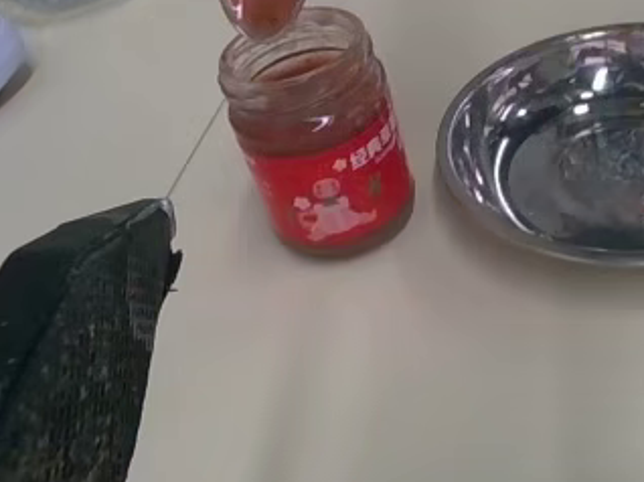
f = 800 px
Is the spot at (604, 171) further back in the scene than the spot at (75, 262)?
yes
Which is farther away in this picture, the spot at (371, 278) or the spot at (476, 444)?
spot at (371, 278)
What's the z-distance of the spot at (278, 325) from the camera? Give it in cm. Leave out the unit.
29.6
From this vantage point, how far off is the spot at (397, 365)? Give it in cm. Leave out the unit.
26.7
